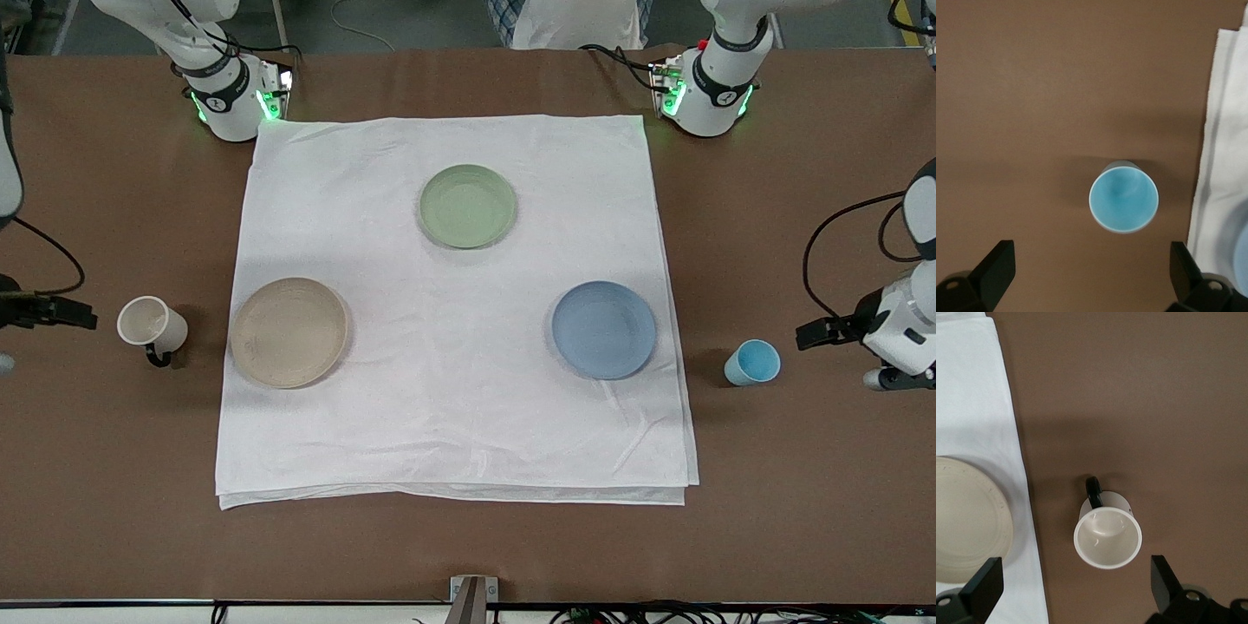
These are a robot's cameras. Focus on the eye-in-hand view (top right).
How far off is the point at (960, 280) from whoever took this picture?
(A) 21.1 cm
(B) 75.9 cm
(C) 11.1 cm
(D) 40.0 cm
Answer: (C)
Looking at this photo, what's the depth of the blue cup @ (1124, 199)?
(A) 18.3 cm
(B) 74.8 cm
(C) 37.0 cm
Answer: (C)
camera to the point at (1003, 218) distance pls
(A) 39.3 cm
(B) 79.2 cm
Answer: (A)
